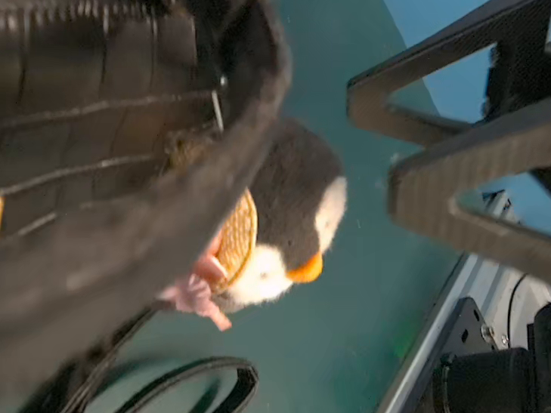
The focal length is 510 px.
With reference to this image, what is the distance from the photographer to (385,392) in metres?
0.343

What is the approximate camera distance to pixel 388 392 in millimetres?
344

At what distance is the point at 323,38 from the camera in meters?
0.388

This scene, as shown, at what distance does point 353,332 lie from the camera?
0.333m

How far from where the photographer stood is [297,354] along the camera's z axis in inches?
11.66

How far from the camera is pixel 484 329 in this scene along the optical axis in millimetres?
430

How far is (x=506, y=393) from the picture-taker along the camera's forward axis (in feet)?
1.088

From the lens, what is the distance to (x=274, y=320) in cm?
29.0
